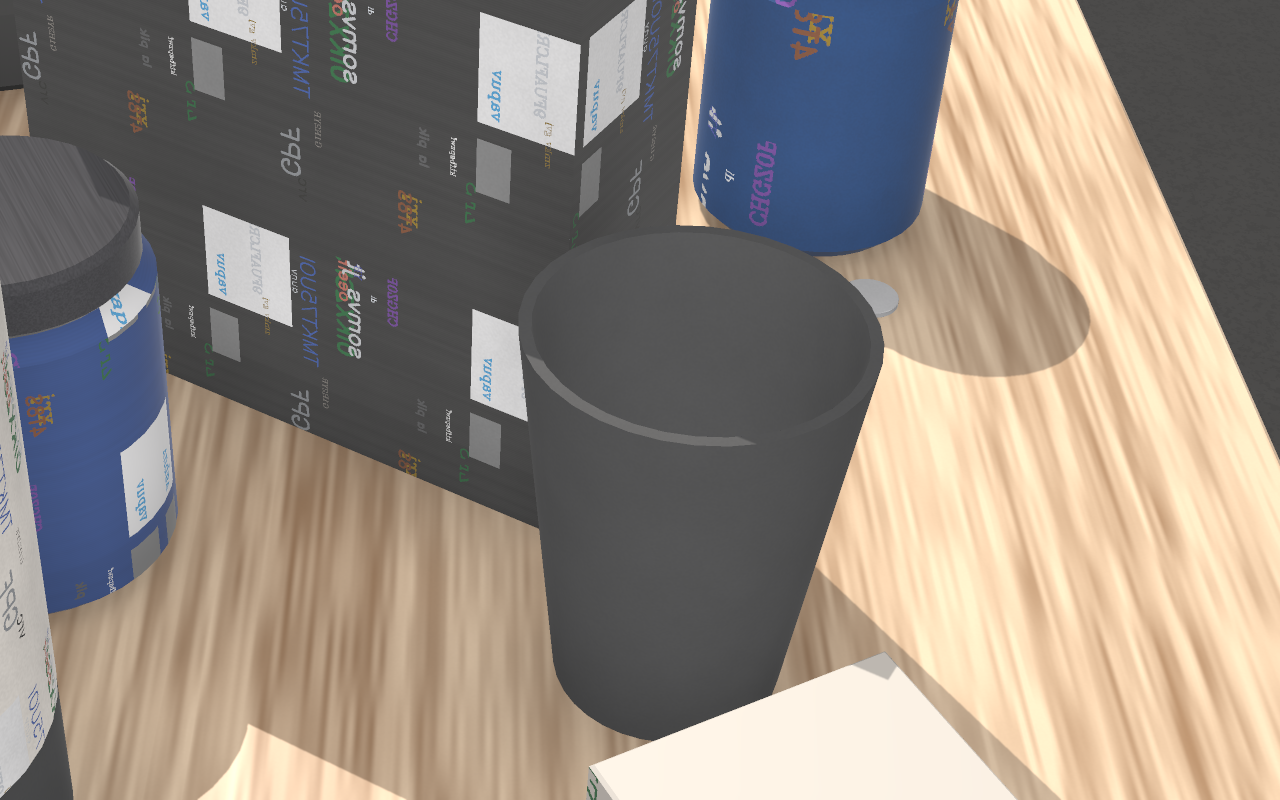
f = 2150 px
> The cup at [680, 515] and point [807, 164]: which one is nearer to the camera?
the cup at [680, 515]
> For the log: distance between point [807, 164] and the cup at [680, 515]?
roughly 227 millimetres
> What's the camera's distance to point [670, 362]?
roughly 532 millimetres
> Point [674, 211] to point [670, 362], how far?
roughly 63 millimetres
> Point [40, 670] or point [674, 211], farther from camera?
point [674, 211]
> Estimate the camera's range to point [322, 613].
roughly 553 millimetres
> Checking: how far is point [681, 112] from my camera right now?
roughly 559 millimetres
